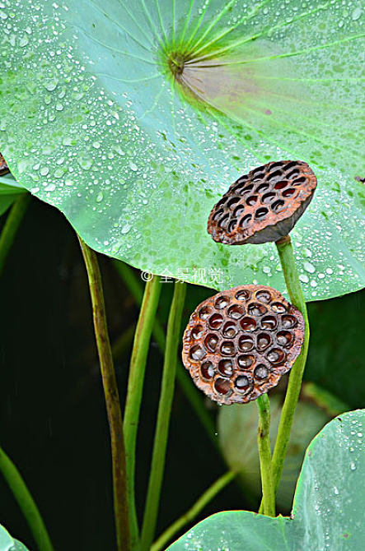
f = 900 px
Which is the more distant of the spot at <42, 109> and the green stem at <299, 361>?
The spot at <42, 109>
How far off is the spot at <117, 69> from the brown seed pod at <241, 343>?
About 0.376 m
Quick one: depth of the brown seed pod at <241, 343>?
About 0.690 m
